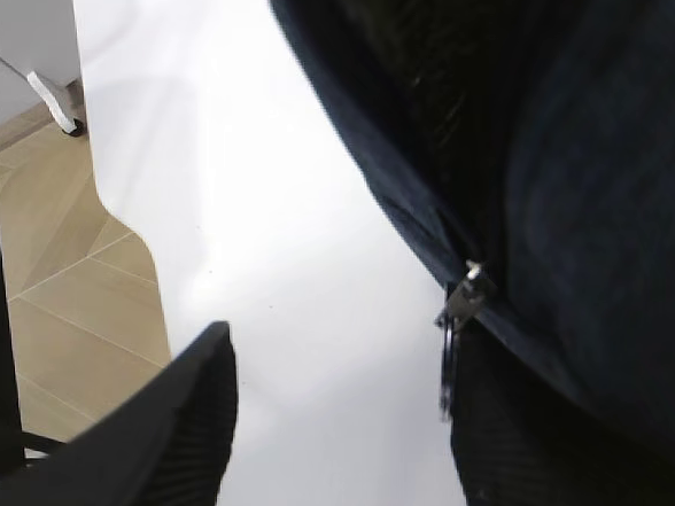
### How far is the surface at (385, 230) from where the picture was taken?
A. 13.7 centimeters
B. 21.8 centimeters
B

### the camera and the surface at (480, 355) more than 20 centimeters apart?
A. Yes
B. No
B

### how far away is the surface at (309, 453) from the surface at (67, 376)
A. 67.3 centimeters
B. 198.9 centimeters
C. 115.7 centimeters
C

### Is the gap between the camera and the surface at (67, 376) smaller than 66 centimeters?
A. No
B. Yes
A

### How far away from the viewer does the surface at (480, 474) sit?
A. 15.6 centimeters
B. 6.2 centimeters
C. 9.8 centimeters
C

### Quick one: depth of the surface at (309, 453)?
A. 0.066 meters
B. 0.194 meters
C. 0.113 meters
B

